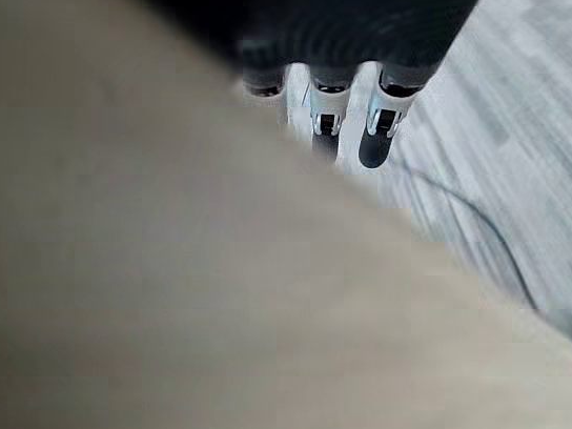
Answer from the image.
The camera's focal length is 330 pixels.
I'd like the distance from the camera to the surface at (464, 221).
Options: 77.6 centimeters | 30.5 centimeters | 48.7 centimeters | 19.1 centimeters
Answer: 77.6 centimeters
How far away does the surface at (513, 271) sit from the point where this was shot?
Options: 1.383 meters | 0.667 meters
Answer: 0.667 meters
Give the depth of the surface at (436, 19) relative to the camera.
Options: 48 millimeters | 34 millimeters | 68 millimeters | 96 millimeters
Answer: 68 millimeters
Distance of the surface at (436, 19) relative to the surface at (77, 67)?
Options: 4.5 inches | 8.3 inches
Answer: 4.5 inches
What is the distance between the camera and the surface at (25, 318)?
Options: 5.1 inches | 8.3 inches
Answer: 5.1 inches
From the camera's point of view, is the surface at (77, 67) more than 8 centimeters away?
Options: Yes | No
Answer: Yes
